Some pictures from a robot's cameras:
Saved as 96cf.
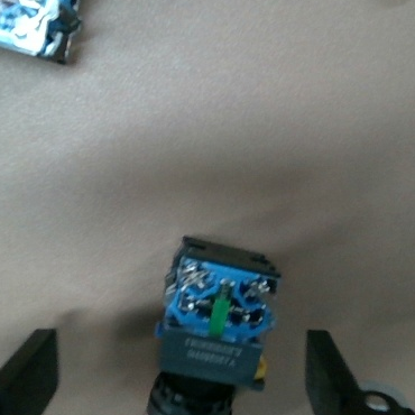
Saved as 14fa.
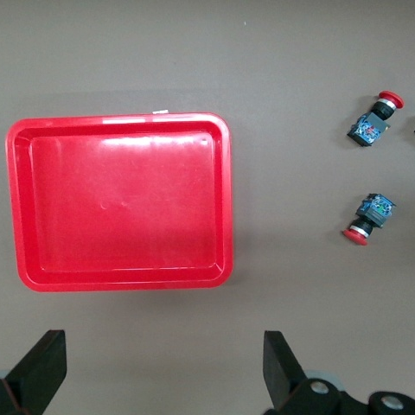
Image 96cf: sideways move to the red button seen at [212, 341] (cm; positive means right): 1.1
